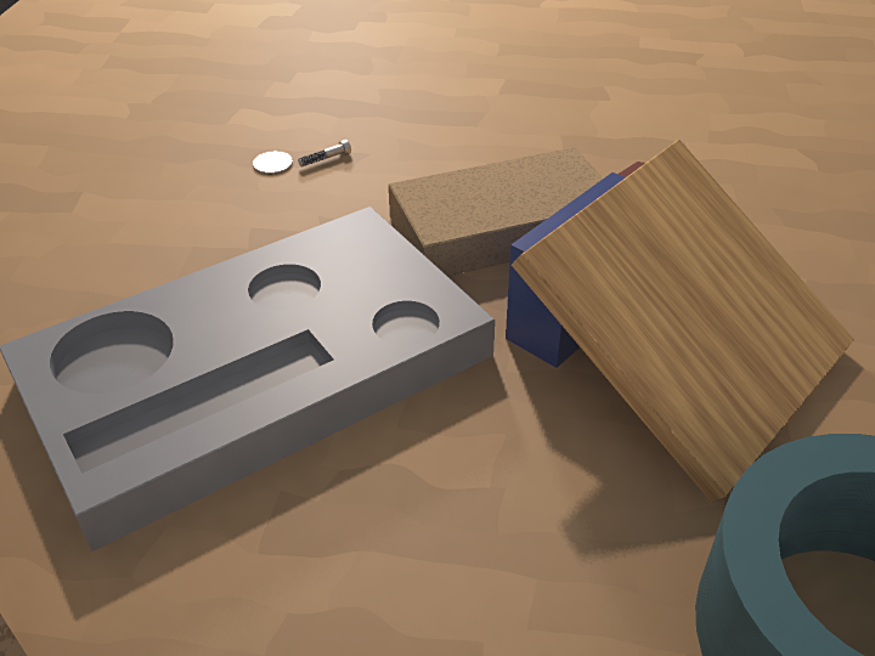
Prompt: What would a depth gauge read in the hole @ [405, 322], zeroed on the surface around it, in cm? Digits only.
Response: 0.5

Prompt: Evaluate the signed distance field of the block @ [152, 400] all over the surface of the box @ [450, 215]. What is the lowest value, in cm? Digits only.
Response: 0.4

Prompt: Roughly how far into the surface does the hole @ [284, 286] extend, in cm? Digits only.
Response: 0.6

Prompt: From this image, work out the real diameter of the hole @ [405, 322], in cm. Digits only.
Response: 3.1

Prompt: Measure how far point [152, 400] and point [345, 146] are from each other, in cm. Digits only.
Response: 23.8

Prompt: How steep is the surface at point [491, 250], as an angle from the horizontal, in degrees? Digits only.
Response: 90

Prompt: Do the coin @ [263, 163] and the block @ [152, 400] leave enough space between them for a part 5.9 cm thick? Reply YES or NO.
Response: YES

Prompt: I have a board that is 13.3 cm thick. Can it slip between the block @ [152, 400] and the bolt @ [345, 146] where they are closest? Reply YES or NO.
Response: NO

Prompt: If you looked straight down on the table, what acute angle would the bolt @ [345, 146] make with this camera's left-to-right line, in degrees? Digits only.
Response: 34

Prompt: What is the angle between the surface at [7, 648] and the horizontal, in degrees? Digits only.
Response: 90

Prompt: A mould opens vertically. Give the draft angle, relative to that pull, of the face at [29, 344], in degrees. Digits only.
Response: 90

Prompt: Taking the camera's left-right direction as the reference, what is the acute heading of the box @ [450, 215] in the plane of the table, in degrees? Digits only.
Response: 19

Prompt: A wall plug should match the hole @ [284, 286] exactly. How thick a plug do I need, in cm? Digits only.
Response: 3.5

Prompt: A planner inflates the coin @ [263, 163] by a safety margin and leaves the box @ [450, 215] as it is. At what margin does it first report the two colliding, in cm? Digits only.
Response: 8.3

